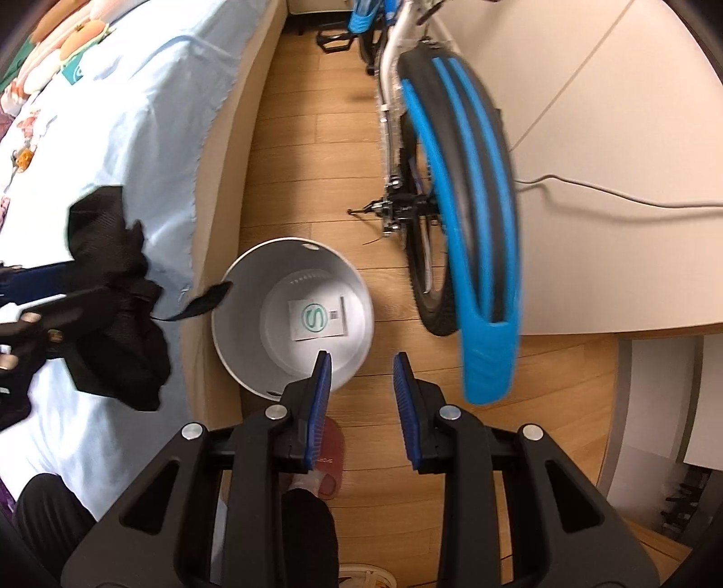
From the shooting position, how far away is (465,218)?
17.1cm

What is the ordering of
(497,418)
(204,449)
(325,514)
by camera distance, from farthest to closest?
(497,418) → (325,514) → (204,449)

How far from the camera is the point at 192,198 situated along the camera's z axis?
298 millimetres

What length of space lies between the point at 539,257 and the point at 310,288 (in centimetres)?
47.6

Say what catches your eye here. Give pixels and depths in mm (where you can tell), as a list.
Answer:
- light blue bedsheet [136,113]
- wooden floor [307,172]: 692 mm
- round white trash bin [235,276]
- bicycle [452,181]: 176 mm
- white booklet [319,319]: 587 mm
- reddish slipper [328,457]: 547 mm

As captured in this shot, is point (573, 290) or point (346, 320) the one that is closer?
point (573, 290)

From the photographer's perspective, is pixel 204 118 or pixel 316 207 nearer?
pixel 204 118

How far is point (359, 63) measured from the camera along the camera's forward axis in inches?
30.42

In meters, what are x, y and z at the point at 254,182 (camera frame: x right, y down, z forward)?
(-0.293, -0.294, 0.682)

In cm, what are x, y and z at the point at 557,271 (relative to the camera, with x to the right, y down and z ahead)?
(34.4, -3.4, 40.0)

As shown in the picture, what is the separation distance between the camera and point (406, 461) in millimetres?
592

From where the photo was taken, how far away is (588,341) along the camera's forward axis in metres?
0.655

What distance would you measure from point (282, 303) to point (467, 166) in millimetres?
495

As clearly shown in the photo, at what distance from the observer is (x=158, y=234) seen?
0.750 ft

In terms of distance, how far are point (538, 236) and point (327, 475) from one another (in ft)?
2.228

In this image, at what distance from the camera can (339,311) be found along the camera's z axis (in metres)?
0.594

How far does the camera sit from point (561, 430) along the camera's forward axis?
61.0 centimetres

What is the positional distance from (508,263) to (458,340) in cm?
51.3
